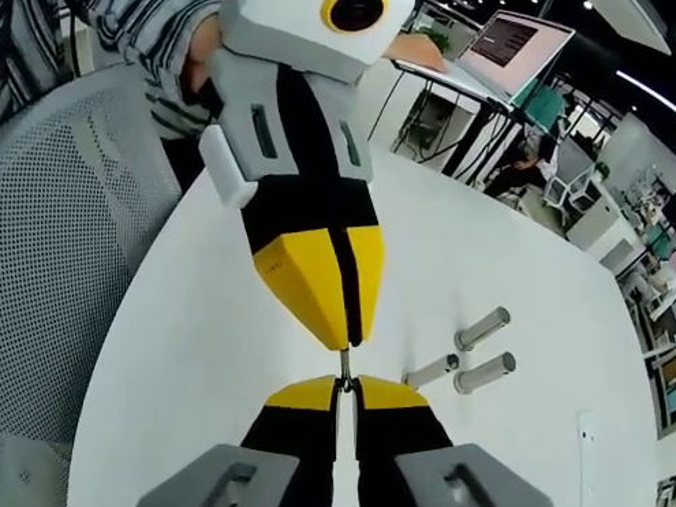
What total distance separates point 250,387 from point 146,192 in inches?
8.16

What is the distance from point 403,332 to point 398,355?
2.6 centimetres

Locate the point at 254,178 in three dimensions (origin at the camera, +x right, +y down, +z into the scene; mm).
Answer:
(-28, -25, 92)

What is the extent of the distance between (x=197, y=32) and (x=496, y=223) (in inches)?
20.66

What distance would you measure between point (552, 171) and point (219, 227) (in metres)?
2.52

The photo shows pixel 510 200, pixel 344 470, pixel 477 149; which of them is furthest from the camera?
pixel 510 200

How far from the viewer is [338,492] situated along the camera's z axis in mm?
158

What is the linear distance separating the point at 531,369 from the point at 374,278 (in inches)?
12.93

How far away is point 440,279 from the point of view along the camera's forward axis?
1.086 feet

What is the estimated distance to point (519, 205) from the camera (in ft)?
7.81

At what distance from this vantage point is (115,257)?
20.5 cm

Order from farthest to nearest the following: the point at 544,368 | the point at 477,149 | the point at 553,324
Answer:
the point at 477,149 > the point at 553,324 > the point at 544,368

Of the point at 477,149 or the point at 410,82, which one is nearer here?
the point at 410,82

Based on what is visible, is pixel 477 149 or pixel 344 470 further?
pixel 477 149

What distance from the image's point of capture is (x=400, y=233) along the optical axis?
1.173 feet

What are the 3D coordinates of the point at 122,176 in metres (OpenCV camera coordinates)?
(-0.196, -0.069, 0.202)

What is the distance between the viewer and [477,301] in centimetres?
33.0

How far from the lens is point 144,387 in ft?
0.52

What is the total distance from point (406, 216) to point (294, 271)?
0.31 meters

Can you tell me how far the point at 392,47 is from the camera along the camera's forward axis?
1.246 ft

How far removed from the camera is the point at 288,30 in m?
0.09

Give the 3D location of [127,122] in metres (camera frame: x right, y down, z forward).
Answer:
(-0.194, -0.121, 0.194)

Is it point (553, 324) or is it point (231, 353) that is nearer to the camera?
point (231, 353)
